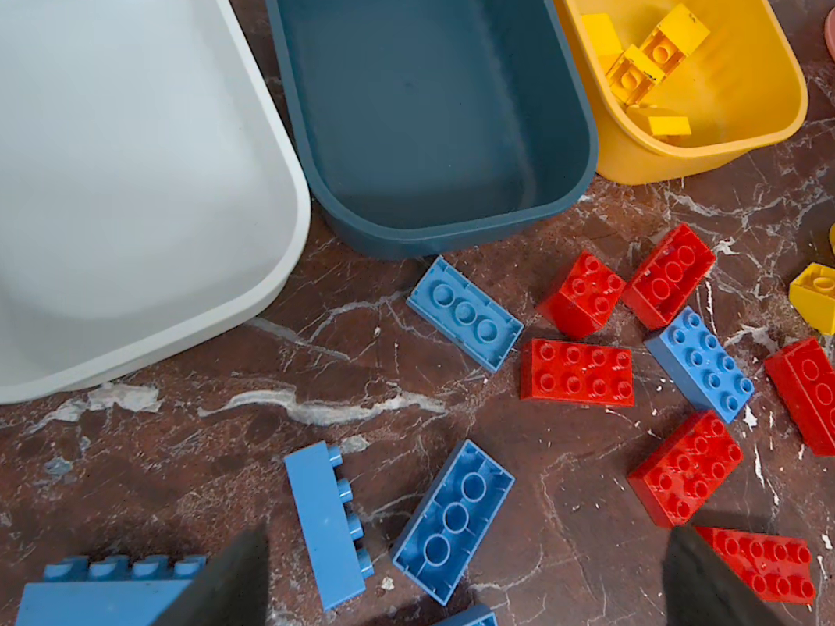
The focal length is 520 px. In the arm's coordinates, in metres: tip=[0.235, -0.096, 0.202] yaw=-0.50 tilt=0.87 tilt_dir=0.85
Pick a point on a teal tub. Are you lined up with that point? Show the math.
Teal tub: pixel (416, 232)
Spot straight below the gripper: (363, 512)
Offset right in the picture ≈ 0.011 m
Offset up in the picture ≈ 0.118 m
Picture right, in the arm's axes = (cos(yaw), sin(yaw)) = (cos(-0.50), sin(-0.50)) = (0.878, -0.479)
Picture up, in the arm's axes = (-sin(yaw), cos(yaw)) = (0.479, 0.878)
Move = offset right * picture right + offset up * picture up = 0.011 * (0.878, -0.479) + 0.118 * (0.479, 0.878) = (0.066, 0.098) m
Goal = tip + move = (0.235, -0.096) + (0.066, 0.098) = (0.301, 0.002) m
Distance to move = sqrt(0.066^2 + 0.098^2) = 0.118 m
Lined up (within 0.02 m)? 0.118 >= 0.02, so no
